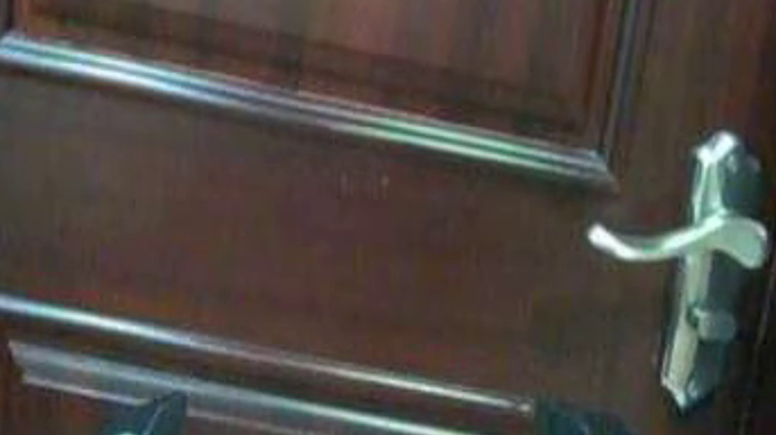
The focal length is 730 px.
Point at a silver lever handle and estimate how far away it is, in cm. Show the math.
Pixel: (727, 232)
Edge pixels: (589, 232), (767, 242)
Span in the image = √((767 - 589)² + (242 - 232)²) = 178 px
Real span ≈ 10.7 cm
Distance = focal length · real span / span in the image = 730 · 10.7 / 178 = 43.9 cm
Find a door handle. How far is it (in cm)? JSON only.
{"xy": [727, 186], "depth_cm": 47.3}
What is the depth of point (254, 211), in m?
0.486
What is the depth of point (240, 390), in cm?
50.1
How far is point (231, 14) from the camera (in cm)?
47.3
